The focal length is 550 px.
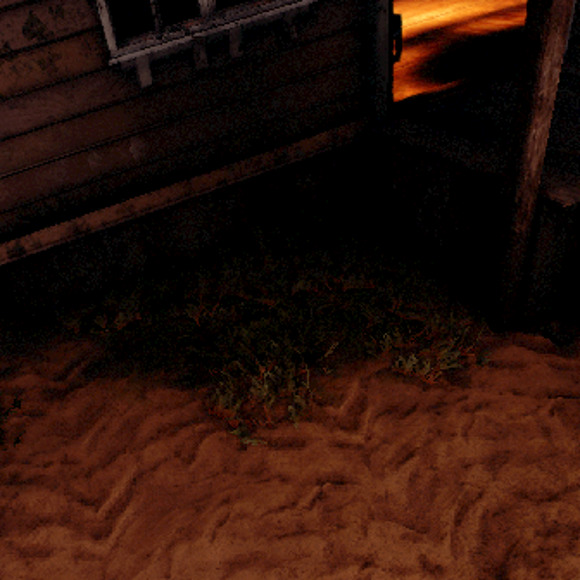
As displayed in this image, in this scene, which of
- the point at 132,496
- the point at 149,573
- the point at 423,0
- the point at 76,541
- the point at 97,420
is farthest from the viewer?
the point at 423,0

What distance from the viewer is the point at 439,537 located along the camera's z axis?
8.06 ft

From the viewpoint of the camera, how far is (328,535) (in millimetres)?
2428

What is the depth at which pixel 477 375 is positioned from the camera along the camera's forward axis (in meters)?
3.32

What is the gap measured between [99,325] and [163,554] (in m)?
2.13

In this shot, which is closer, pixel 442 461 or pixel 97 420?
pixel 442 461

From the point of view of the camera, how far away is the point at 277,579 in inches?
89.2

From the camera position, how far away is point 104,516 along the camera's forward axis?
256 cm

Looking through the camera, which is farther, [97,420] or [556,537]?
[97,420]

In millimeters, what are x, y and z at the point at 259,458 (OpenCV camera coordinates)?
(-165, 892, 2797)

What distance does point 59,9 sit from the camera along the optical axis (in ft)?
11.2

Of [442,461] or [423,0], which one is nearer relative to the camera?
[442,461]

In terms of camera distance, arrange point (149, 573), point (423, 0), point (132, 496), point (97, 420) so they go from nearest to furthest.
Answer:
1. point (149, 573)
2. point (132, 496)
3. point (97, 420)
4. point (423, 0)

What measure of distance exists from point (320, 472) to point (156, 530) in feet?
2.83

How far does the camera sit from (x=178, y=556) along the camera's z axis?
231 centimetres

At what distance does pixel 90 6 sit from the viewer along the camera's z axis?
3.49m

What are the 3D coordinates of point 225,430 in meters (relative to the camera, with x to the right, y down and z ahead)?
(-0.37, 0.81, 3.02)

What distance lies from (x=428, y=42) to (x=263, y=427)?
193 inches

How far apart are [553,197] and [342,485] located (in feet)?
6.12

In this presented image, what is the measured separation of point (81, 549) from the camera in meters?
2.40

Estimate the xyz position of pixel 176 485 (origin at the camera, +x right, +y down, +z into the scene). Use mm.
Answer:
(-593, 1031, 2710)

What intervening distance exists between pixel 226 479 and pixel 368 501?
2.31ft

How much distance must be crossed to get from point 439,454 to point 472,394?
52cm
